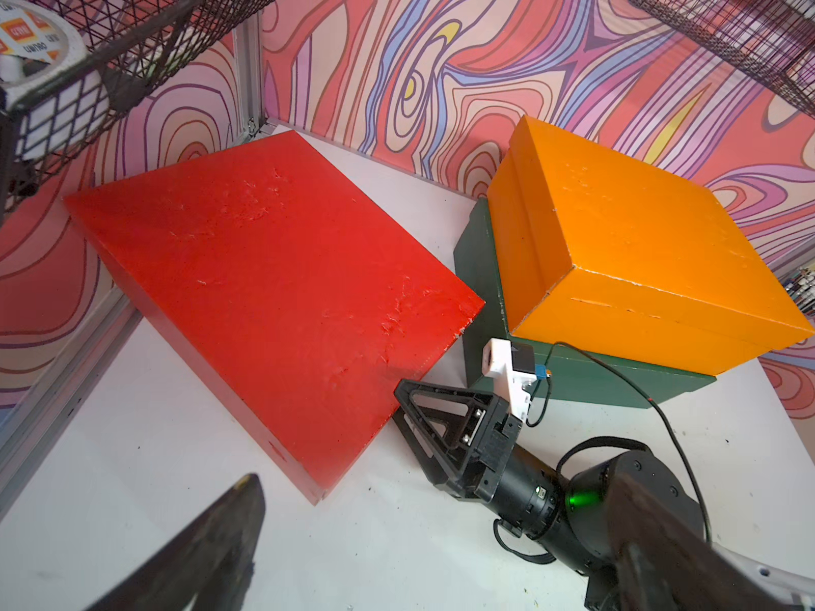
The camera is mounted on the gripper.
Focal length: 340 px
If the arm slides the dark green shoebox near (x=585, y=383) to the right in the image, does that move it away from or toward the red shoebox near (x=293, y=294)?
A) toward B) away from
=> B
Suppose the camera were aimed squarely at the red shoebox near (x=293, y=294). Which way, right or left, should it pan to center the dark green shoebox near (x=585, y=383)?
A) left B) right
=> B
